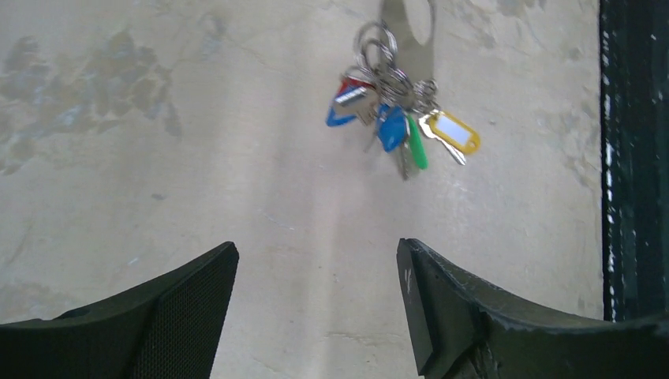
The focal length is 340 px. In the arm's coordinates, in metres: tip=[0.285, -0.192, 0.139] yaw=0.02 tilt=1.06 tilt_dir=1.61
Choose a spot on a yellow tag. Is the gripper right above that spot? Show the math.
Yellow tag: at (449, 128)
Spot straight below the gripper: (333, 257)
Gap right in the picture ≈ 0.099 m
Gap up in the picture ≈ 0.110 m
Picture right, in the arm's axes = (cos(yaw), sin(yaw)) = (cos(0.02), sin(0.02)) = (1.000, 0.020)
Picture up, in the arm's axes = (-sin(yaw), cos(yaw)) = (-0.020, 1.000)
Move = gap right × picture right + gap up × picture up = 0.099 × (1.000, 0.020) + 0.110 × (-0.020, 1.000) = (0.097, 0.112) m
New position = tip + move = (0.285, -0.192) + (0.097, 0.112) = (0.382, -0.080) m
Distance to move = √(0.097² + 0.112²) = 0.148 m
Lined up (within 0.02 m)? 0.148 ≥ 0.02, so no
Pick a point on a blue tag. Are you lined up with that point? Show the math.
Blue tag: at (394, 126)
Spot straight below the gripper: (333, 257)
Gap right in the picture ≈ 0.043 m
Gap up in the picture ≈ 0.085 m
Picture right, in the arm's axes = (cos(yaw), sin(yaw)) = (cos(0.02), sin(0.02)) = (1.000, 0.020)
Picture up, in the arm's axes = (-sin(yaw), cos(yaw)) = (-0.020, 1.000)
Move = gap right × picture right + gap up × picture up = 0.043 × (1.000, 0.020) + 0.085 × (-0.020, 1.000) = (0.041, 0.086) m
New position = tip + move = (0.285, -0.192) + (0.041, 0.086) = (0.326, -0.106) m
Distance to move = √(0.041² + 0.086²) = 0.095 m
Lined up (within 0.02 m)? 0.095 ≥ 0.02, so no
